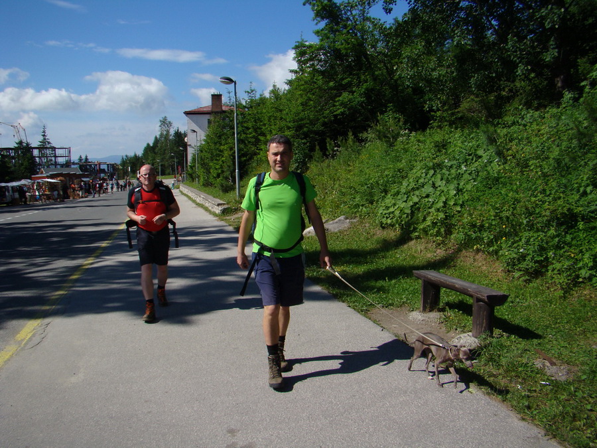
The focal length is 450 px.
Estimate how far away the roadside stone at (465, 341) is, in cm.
422.7
